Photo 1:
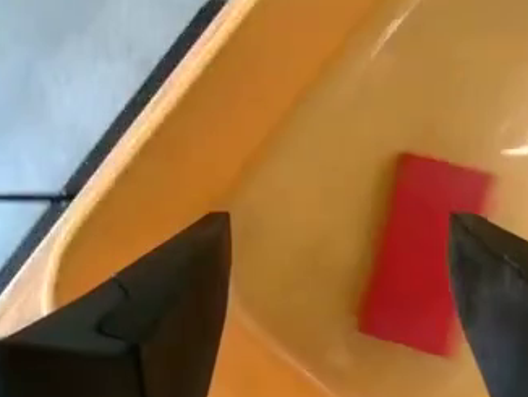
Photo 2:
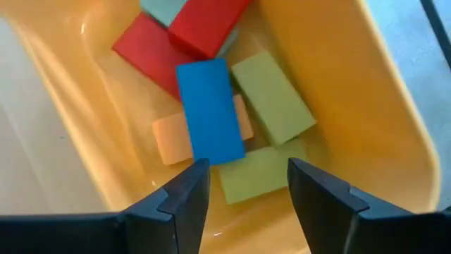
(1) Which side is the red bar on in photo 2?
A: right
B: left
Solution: B
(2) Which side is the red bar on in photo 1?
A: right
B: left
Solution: A
